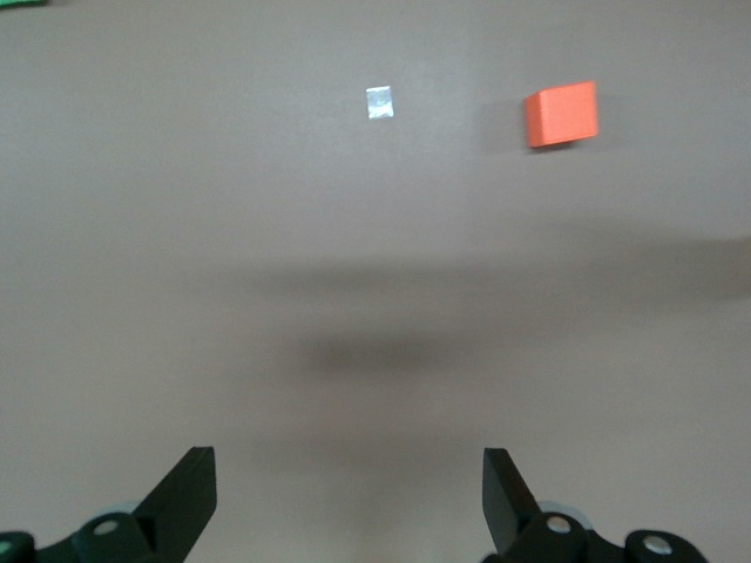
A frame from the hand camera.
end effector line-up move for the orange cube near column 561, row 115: Right by 17.8 cm, up by 19.7 cm.
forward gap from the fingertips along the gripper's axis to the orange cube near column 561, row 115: 27.2 cm.
